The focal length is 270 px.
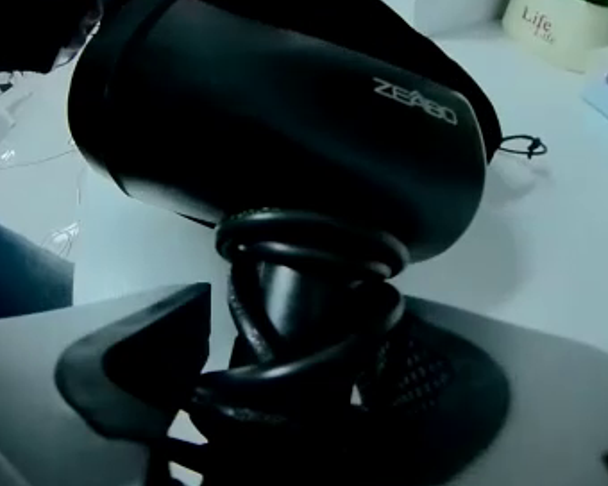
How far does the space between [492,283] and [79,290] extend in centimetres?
24.9

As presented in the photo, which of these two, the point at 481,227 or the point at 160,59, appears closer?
the point at 160,59

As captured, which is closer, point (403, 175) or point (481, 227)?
point (403, 175)

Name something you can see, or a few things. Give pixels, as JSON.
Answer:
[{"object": "hair dryer", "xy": [288, 108]}]

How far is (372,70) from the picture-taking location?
0.205 ft

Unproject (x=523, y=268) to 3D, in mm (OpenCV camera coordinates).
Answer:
(121, 22, 135)

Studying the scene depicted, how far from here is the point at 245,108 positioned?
6.5cm

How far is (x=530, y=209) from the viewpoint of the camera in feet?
0.48

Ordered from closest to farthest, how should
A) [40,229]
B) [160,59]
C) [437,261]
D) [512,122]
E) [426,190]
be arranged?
[160,59] < [426,190] < [437,261] < [512,122] < [40,229]

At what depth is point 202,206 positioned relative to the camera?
0.07 m

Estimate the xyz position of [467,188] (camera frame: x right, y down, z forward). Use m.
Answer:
(0.049, -0.014, 0.075)

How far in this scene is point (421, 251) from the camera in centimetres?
9.0

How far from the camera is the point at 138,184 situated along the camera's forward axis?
0.07 meters

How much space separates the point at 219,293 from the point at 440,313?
4.42 inches

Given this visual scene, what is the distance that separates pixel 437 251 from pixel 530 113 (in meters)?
0.20

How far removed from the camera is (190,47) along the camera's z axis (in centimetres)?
5.0

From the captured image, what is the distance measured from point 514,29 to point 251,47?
0.35 m

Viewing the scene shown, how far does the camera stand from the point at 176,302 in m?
0.08
